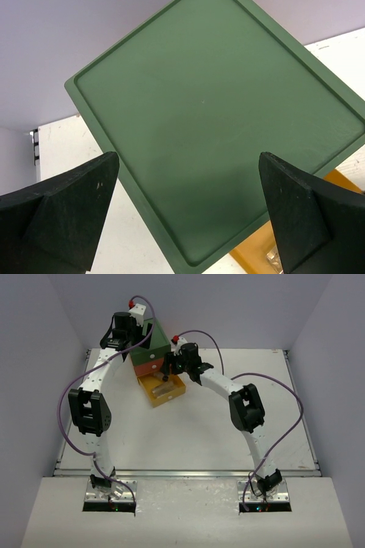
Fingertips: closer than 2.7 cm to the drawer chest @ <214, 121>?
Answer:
no
